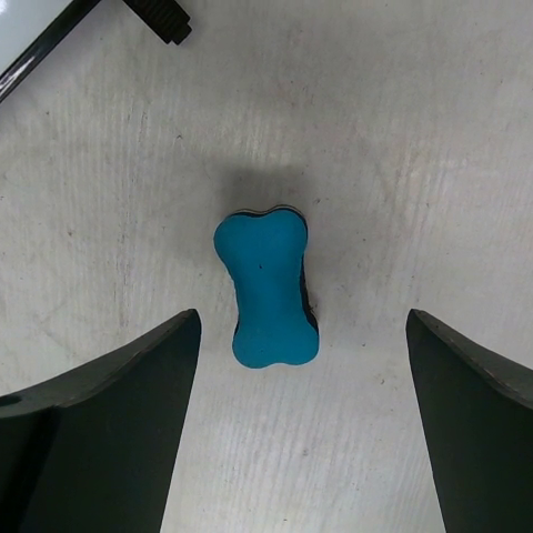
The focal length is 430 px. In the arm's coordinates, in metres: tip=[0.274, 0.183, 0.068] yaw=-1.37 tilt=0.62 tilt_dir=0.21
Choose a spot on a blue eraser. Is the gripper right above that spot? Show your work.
Blue eraser: pixel (261, 247)
Where the gripper would land: (303, 287)
Offset right in the picture ≈ -0.018 m
Offset up in the picture ≈ 0.019 m
Picture right, in the arm's axes = (cos(yaw), sin(yaw)) = (cos(-1.37), sin(-1.37)) = (0.199, -0.980)
Picture up, in the arm's axes = (-sin(yaw), cos(yaw)) = (0.980, 0.199)
Move = offset right × picture right + offset up × picture up = -0.018 × (0.199, -0.980) + 0.019 × (0.980, 0.199) = (0.015, 0.021) m
New position = tip + move = (0.274, 0.183) + (0.015, 0.021) = (0.289, 0.204) m
Distance to move = √(0.015² + 0.021²) = 0.026 m
Lined up (within 0.02 m)? 0.026 ≥ 0.02, so no
